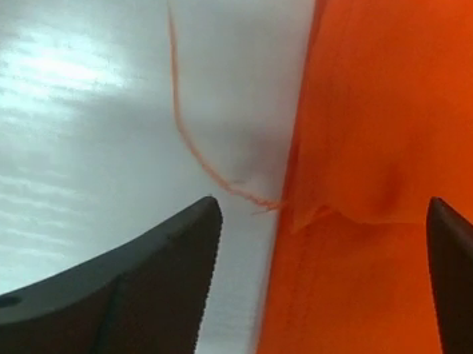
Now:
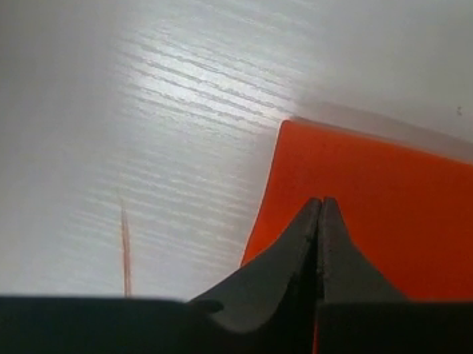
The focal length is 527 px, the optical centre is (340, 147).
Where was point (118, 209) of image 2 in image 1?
[160, 11]
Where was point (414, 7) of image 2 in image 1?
out of view
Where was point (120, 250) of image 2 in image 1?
[165, 58]
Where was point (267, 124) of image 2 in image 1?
out of view
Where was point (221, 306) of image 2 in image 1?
on the gripper
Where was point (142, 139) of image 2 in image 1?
out of view
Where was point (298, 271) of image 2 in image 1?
on the gripper
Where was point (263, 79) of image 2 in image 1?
out of view
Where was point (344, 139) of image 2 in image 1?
out of view
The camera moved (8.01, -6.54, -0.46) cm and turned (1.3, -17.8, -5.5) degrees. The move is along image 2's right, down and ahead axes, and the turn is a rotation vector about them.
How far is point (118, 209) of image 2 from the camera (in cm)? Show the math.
In image 1: (160, 11)
Lens distortion: small
With the camera's turn undone = (160, 11) rotated by (-1.3, 17.8, 5.5) degrees = (343, 22)
Disparity in x = 343 - 118 = 225 px
Pixels from centre = 343 - 340 = 3 px
Depth = (focal length · move right - pixels from centre · move ahead) / disparity = (527 · 8.01 - 3 · (-0.46)) / 225 = (4221.27 - (-1.38)) / 225 = 4222.65 / 225 = 18.8 cm
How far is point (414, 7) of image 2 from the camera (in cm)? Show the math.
In image 1: out of view, so can't triangulate
Depth ≈ 17.7 cm
